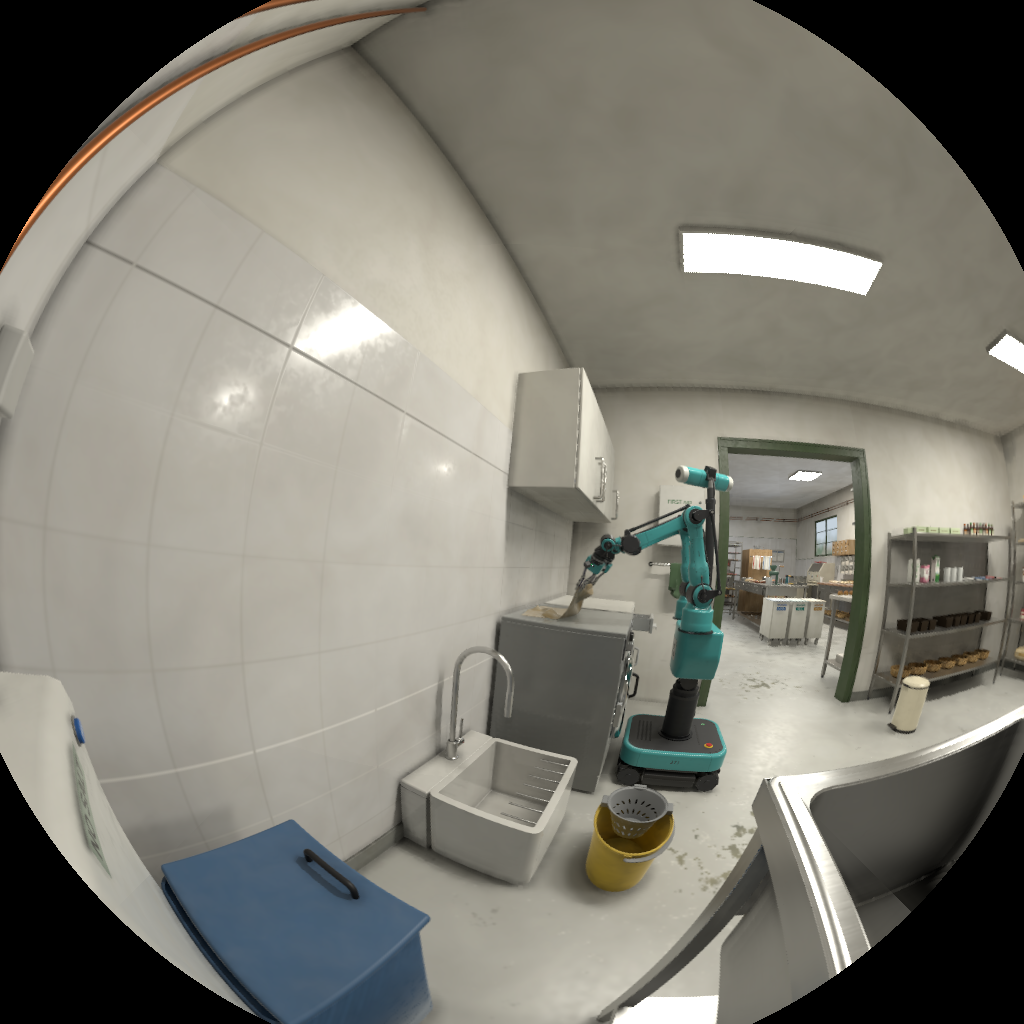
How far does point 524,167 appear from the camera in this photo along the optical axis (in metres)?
0.91

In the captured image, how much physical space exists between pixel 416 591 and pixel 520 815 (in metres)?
1.06

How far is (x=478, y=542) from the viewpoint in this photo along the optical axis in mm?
1353

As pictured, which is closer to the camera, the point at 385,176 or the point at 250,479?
the point at 250,479

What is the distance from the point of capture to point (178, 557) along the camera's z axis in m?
0.37

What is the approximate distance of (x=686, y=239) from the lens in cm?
111.0

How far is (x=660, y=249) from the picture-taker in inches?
49.79

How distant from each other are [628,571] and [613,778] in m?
1.61

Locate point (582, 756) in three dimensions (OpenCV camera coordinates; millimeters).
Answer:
(323, 1119, 1259)

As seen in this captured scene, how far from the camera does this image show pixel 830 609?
5386mm

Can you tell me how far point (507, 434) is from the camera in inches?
61.42

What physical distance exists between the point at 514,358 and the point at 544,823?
1930 mm

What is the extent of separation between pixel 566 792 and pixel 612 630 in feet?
2.32

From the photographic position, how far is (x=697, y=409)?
254.0cm

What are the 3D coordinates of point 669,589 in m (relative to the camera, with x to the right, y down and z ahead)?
(1.182, 0.582, 2.329)

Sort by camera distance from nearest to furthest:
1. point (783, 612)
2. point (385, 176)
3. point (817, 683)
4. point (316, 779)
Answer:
1. point (316, 779)
2. point (385, 176)
3. point (817, 683)
4. point (783, 612)

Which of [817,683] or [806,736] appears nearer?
[806,736]

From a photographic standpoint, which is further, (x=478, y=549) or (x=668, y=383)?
(x=668, y=383)

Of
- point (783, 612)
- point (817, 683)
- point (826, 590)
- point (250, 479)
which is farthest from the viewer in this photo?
point (826, 590)

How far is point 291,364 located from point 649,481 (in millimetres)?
2613

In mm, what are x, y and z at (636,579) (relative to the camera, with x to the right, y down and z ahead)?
(994, 539, 2563)

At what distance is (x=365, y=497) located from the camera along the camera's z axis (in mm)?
800

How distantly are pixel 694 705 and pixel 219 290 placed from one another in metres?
2.24
